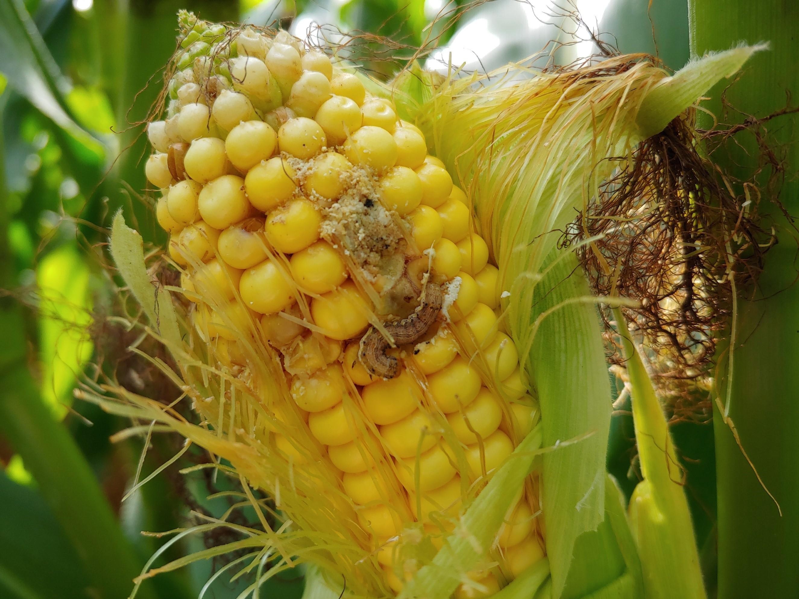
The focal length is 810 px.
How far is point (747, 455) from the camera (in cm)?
12.9
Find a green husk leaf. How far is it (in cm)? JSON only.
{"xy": [143, 280], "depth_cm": 11.8}
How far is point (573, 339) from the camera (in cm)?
11.9
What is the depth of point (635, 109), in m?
0.118
